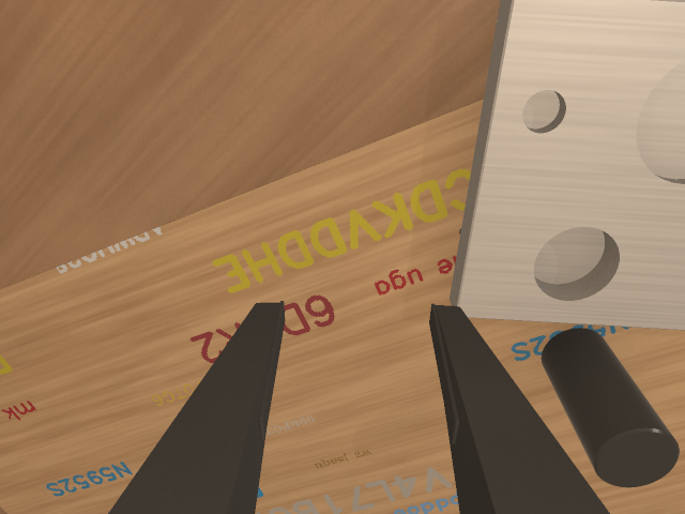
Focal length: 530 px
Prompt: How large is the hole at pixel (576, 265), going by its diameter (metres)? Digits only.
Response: 0.026

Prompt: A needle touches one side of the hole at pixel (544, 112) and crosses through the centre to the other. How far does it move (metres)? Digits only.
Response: 0.012

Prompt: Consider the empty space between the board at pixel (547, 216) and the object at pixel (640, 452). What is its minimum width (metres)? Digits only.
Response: 0.009

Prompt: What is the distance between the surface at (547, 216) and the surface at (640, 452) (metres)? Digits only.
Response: 0.071

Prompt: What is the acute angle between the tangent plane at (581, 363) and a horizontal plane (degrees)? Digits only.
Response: 90

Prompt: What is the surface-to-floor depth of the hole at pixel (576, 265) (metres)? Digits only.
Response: 0.011

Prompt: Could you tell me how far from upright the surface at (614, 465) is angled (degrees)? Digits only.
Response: 90

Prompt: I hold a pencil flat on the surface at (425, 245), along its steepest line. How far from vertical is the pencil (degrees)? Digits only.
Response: 90

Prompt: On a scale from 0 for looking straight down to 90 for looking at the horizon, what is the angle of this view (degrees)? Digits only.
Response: 27

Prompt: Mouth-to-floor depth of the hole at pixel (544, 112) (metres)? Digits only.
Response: 0.005

